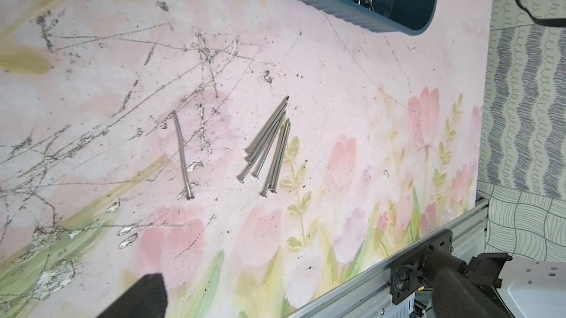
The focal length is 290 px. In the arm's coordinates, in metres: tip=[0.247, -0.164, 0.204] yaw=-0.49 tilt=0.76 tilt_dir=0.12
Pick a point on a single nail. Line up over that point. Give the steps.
Single nail: at (181, 155)
Spot straight below the gripper: (163, 179)
Gap right in the image: about 0.014 m
Gap up in the image: about 0.019 m
Image right, in the arm's axes = (cos(yaw), sin(yaw)) = (cos(-0.49), sin(-0.49)) = (0.882, -0.471)
Image up, in the arm's axes = (-sin(yaw), cos(yaw)) = (0.471, 0.882)
Move = gap right * image right + gap up * image up = 0.014 * (0.882, -0.471) + 0.019 * (0.471, 0.882) = (0.021, 0.010) m
Target = tip + move = (0.247, -0.164) + (0.021, 0.010) = (0.268, -0.154) m
Distance to move = sqrt(0.021^2 + 0.010^2) = 0.023 m
Lined up before the move (within 0.02 m)? 0.023 >= 0.02, so no
